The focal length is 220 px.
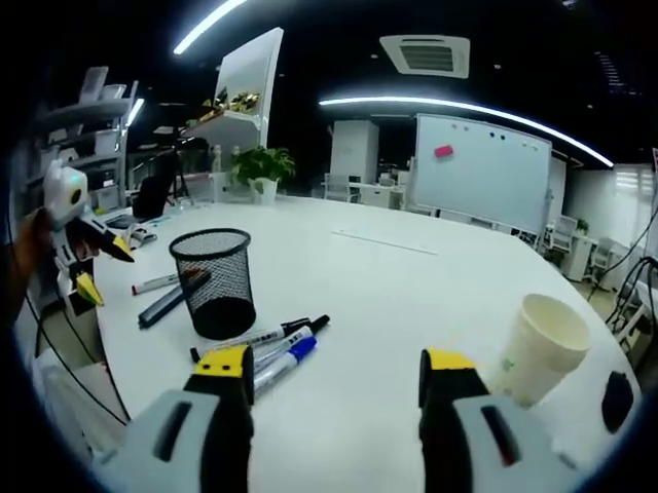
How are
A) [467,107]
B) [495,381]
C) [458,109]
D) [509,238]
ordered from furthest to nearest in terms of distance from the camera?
[458,109] → [467,107] → [509,238] → [495,381]

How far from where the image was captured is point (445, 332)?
0.225 m

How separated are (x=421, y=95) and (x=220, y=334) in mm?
4162

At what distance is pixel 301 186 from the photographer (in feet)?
17.762

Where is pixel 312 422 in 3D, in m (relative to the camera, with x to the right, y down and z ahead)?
(-0.019, 0.130, 0.119)

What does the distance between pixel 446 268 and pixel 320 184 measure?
18.690 feet

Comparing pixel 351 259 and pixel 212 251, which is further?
pixel 351 259

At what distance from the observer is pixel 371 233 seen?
0.627 meters

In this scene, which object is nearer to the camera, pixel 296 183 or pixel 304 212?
pixel 304 212

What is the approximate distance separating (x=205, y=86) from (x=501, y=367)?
15.094 feet

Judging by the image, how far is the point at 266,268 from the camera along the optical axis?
0.365 m

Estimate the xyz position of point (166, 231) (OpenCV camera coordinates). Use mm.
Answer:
(-550, -48, 531)

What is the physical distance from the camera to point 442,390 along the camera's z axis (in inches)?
2.34

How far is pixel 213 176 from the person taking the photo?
101.0cm

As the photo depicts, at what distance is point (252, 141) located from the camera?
48.70 inches

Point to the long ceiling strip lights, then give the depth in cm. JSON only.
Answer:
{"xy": [463, 106], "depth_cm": 275.6}

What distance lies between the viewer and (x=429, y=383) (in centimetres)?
6.8

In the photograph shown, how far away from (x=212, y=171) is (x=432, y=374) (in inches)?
56.09
